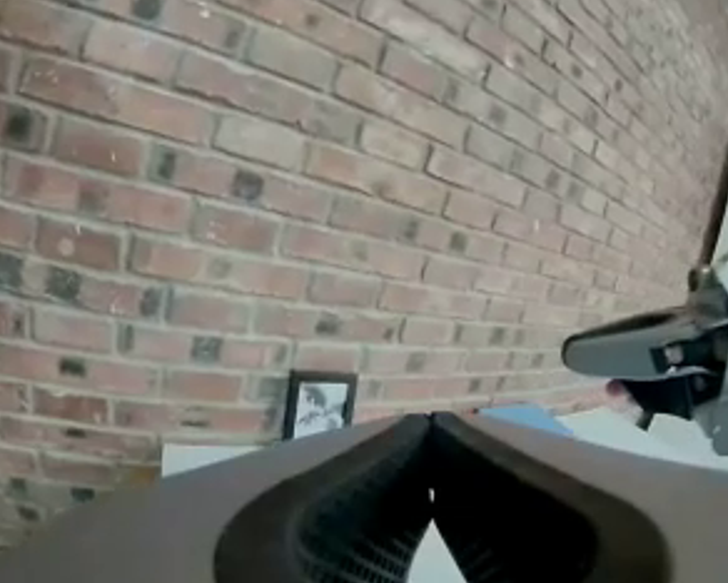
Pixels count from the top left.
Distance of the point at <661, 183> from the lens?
90.6 cm

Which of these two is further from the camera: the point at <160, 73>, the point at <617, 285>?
The point at <617, 285>

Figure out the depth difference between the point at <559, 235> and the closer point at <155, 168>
33.1 cm

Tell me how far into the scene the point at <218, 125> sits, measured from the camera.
43.6 cm

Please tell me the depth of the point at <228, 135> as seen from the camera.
44.5 cm

